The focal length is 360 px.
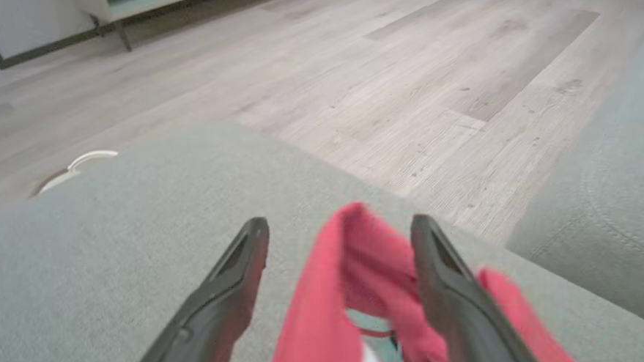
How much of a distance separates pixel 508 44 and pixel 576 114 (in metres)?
0.53

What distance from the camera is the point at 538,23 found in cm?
158.9

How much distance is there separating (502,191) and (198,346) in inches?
35.43

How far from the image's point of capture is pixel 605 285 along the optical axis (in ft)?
1.17

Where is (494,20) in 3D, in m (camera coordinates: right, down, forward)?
(0.783, -0.731, 1.641)

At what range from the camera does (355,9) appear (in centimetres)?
188.1

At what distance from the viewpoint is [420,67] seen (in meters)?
1.34

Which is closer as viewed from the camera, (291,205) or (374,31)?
(291,205)

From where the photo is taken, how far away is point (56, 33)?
1.74m

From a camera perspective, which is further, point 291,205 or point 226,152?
point 226,152

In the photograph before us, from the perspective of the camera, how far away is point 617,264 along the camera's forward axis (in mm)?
346

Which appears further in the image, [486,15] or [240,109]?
[486,15]

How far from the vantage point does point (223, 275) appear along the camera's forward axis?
3.30 inches

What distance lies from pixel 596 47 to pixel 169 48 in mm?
1783

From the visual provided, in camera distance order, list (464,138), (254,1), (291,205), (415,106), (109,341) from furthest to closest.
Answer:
(254,1) → (415,106) → (464,138) → (291,205) → (109,341)

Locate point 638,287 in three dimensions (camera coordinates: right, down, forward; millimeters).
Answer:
(314, 105, 335)

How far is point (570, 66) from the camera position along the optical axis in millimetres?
1271

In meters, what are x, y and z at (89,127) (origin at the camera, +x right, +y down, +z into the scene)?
(-0.772, -0.178, 1.221)

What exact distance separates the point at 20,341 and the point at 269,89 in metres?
1.14

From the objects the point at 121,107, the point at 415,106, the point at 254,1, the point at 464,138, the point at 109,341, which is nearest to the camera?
the point at 109,341

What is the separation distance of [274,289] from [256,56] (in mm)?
1423

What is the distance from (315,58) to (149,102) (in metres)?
0.64

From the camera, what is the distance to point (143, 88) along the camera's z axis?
139.5 cm
